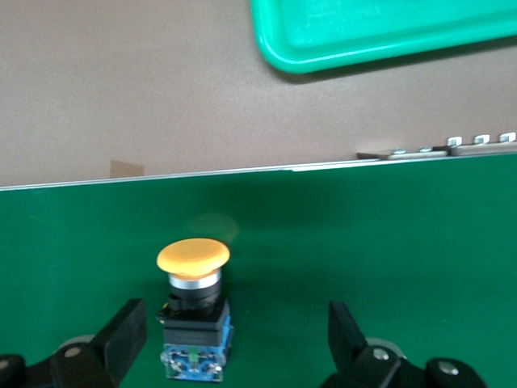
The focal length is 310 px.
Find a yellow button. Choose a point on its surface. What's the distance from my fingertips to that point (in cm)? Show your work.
Where the fingertips would meet: at (240, 309), depth ≈ 16.4 cm
Yellow button: at (192, 258), depth ≈ 17.1 cm
Forward = object depth - fingertip depth = 17.1 - 16.4 = 0.7 cm
Right of the fingertips ≈ -2.6 cm
Down from the fingertips ≈ -2.5 cm
Straight-line distance = √(forward² + right² + down²) = √(0.7² + (-2.6)² + (-2.5)²) = 3.7 cm
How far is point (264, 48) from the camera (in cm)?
21.2
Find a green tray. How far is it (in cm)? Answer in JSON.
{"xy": [304, 36], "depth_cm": 23.0}
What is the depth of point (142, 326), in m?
0.15
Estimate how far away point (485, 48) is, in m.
0.22
